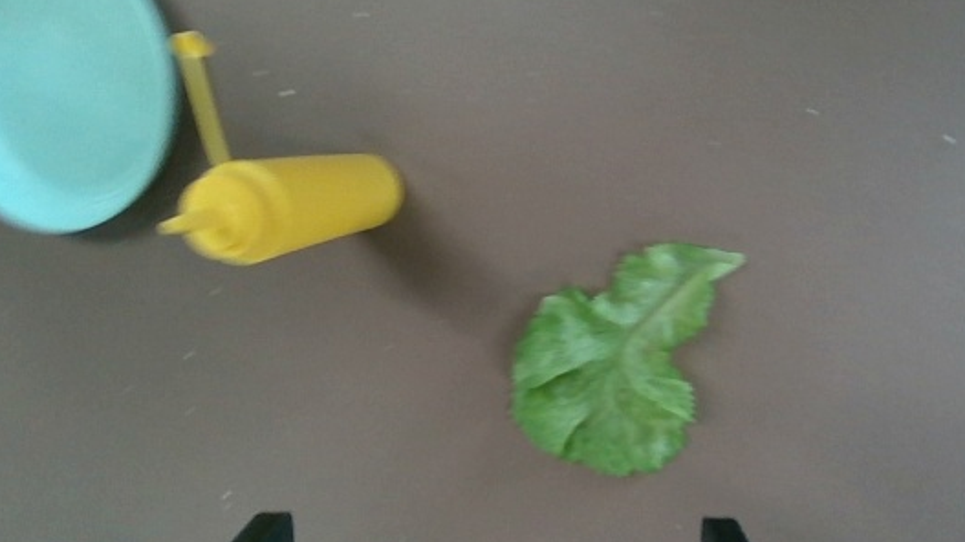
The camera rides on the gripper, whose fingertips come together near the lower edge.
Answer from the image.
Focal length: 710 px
<question>Work out how the tool tip must move in its own frame to touch the yellow plastic squeeze bottle at (249, 209).
a. left 4.6 inches, then down 2.8 inches, then forward 5.9 inches
b. right 4.6 inches, then up 2.8 inches, then forward 5.9 inches
c. left 4.6 inches, then up 2.8 inches, then forward 5.9 inches
d. right 4.6 inches, then down 2.8 inches, then forward 5.9 inches</question>
<answer>c.</answer>
<question>So is the lettuce leaf at (605, 401) left of the fingers, or right of them?
a. right
b. left</question>
<answer>a.</answer>
